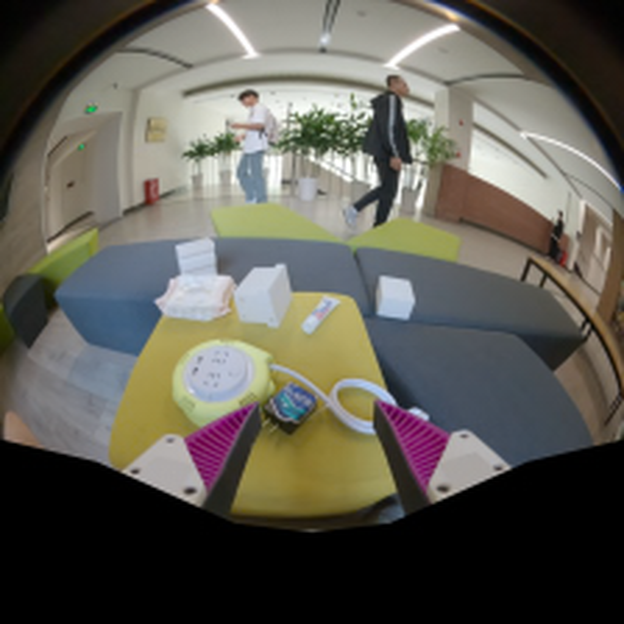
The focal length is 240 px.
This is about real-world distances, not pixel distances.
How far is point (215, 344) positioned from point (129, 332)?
63.1cm

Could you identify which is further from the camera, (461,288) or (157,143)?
(157,143)

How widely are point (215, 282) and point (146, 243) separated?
2.465 ft

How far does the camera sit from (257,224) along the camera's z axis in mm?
1144

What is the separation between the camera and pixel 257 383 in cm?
29.2

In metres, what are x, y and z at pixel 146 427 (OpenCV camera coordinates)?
(-0.228, 0.159, 0.244)

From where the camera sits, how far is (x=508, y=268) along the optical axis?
96.67 inches

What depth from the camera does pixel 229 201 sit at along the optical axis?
364.6 cm

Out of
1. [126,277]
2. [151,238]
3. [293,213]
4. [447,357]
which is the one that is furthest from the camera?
[151,238]

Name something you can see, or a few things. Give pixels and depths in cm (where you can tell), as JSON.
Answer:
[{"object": "yellow table", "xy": [279, 349], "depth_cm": 39.6}, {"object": "grey seat", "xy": [474, 293], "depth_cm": 70.5}, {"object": "white cable", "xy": [355, 399]}, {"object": "small dark charger plug", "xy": [291, 413], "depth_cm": 27.0}]

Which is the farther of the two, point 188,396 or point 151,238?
point 151,238

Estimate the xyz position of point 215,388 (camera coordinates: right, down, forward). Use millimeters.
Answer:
(-116, 93, 266)

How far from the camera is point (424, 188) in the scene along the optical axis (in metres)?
4.112

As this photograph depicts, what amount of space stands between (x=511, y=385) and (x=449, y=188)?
4716 millimetres

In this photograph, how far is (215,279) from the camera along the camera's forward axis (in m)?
0.482

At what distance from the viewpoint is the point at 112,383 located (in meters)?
0.696

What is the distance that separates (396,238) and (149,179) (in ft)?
16.540

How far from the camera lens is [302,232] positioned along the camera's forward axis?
107.3 centimetres
